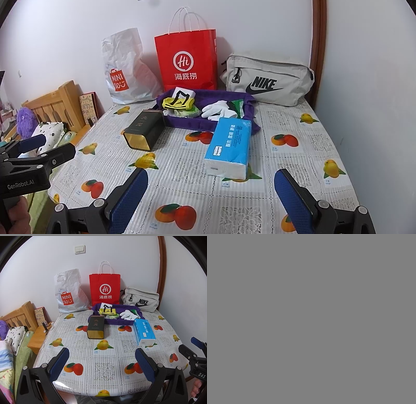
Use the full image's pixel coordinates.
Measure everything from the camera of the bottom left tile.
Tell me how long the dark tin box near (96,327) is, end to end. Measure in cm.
Roughly 13.1 centimeters
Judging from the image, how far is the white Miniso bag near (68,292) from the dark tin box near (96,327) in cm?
Roughly 30.9 centimeters
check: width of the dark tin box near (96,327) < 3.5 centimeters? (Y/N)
N
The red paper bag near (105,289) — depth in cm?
Roughly 54.6 centimeters
